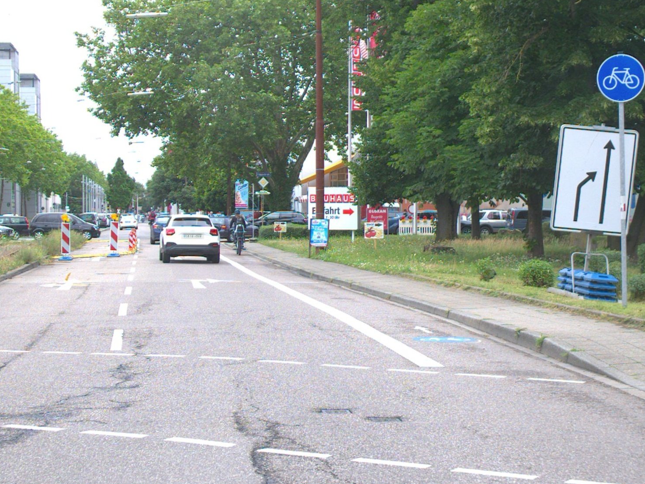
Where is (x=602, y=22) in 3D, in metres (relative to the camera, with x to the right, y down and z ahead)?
(7.21, -5.60, 38.73)

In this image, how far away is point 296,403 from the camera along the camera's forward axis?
37.6 ft

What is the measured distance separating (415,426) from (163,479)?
2.61m

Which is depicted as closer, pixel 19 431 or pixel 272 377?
pixel 19 431

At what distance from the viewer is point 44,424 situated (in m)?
10.3

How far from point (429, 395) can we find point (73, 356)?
4276 mm

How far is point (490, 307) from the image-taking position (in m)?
20.2

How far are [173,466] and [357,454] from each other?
118 centimetres

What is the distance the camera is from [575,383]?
513 inches

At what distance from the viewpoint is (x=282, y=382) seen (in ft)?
42.0

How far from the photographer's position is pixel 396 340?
1654 centimetres

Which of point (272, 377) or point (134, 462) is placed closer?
point (134, 462)

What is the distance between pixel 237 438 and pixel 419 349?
614 cm

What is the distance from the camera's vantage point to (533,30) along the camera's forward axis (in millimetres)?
41191

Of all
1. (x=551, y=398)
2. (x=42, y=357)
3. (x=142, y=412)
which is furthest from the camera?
(x=42, y=357)

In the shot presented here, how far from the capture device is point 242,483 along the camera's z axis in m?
8.06

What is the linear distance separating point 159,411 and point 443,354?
5.00 meters

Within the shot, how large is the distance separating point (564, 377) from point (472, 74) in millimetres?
33780

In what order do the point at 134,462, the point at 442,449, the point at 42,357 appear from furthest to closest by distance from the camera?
1. the point at 42,357
2. the point at 442,449
3. the point at 134,462

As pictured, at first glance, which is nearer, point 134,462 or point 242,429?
point 134,462

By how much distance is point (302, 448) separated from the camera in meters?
9.31

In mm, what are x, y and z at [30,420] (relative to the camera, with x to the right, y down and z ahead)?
(-2037, 1237, 10416)

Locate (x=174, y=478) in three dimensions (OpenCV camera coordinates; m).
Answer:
(-0.81, 1.29, 8.20)
